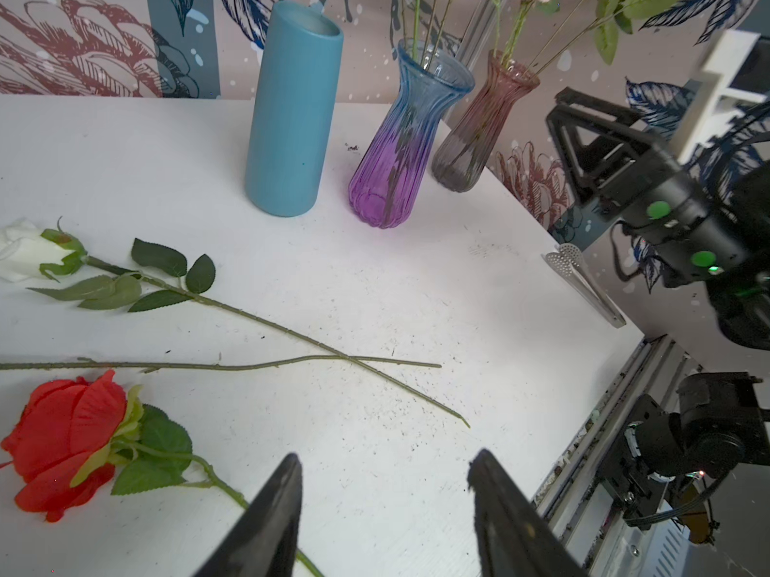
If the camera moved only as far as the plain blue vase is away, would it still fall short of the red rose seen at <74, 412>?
no
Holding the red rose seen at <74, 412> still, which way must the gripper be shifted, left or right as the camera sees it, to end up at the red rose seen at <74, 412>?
left
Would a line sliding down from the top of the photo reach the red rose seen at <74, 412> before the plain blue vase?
no
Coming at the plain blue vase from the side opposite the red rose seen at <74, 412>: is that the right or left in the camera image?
right
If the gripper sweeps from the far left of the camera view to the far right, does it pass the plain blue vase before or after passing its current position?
before
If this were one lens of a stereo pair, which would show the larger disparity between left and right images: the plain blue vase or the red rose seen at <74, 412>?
the red rose
